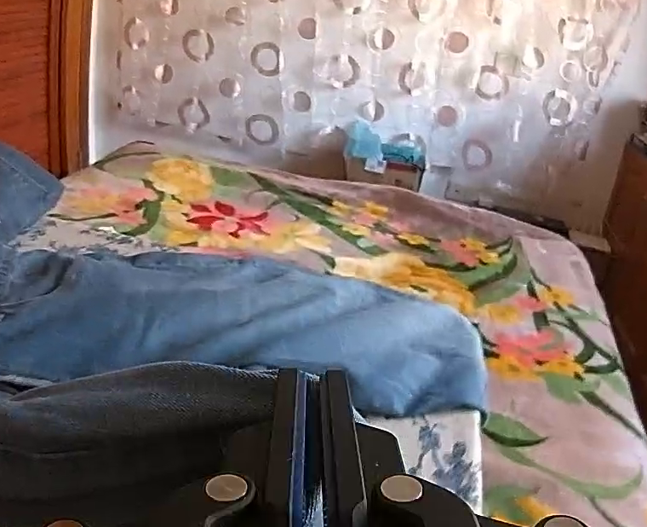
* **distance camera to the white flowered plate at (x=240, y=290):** not in this picture
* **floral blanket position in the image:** (x=314, y=225)
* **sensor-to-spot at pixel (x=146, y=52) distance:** 2.32m
